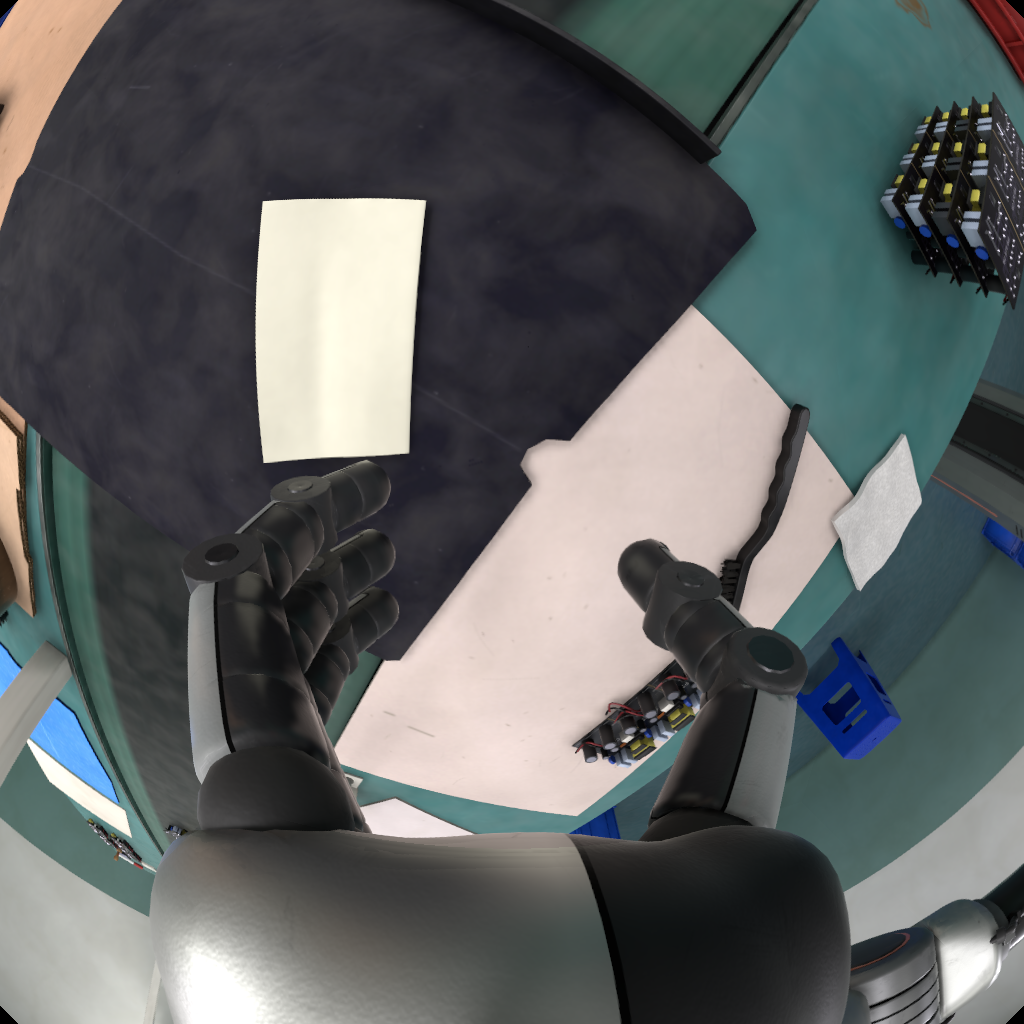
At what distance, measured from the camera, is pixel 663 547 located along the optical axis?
0.130 meters

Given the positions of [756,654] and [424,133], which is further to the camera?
[424,133]

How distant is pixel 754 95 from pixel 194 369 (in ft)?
1.172

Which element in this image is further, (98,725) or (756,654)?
(98,725)

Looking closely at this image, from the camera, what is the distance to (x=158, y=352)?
0.568 ft

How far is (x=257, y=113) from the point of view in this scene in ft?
0.400

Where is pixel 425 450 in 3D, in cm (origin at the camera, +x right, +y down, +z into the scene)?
(-4.4, -3.1, 21.5)

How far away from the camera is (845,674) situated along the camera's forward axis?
1360 millimetres

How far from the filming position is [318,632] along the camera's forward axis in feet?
0.313

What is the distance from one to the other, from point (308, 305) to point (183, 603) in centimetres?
26.8

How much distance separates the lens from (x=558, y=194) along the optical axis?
16.1 centimetres

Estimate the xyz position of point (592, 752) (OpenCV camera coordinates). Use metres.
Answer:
(0.070, 0.209, 0.328)

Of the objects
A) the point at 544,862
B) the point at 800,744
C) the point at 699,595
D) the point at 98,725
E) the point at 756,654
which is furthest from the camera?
the point at 800,744

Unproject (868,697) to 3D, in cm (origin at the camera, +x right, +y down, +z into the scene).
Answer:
(146.9, 76.4, 121.6)

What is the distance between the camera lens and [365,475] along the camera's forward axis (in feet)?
0.371

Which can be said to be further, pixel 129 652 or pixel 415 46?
pixel 129 652

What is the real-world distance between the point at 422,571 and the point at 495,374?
121 mm

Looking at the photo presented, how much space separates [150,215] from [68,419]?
0.502ft

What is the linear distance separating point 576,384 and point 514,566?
11.2 cm

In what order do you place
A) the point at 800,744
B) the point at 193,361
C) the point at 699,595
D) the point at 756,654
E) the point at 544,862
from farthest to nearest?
the point at 800,744 > the point at 193,361 > the point at 699,595 > the point at 756,654 > the point at 544,862

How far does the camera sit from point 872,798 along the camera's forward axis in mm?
1529

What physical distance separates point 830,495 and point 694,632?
0.795 ft

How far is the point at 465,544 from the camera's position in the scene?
0.241m
